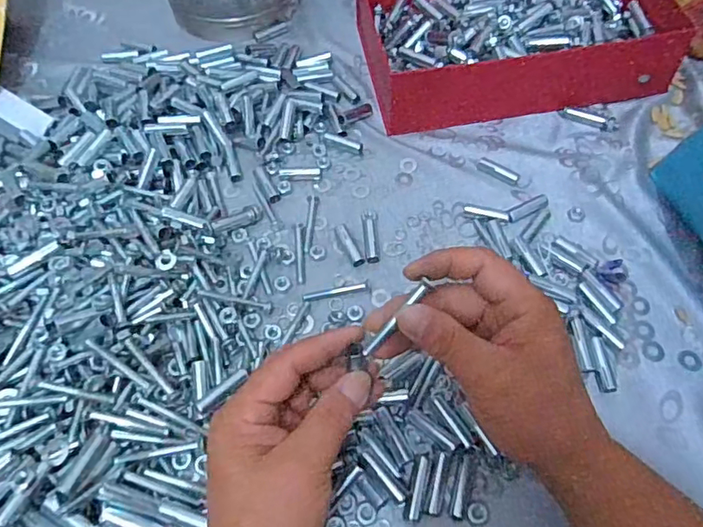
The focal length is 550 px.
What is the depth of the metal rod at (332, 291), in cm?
44.7
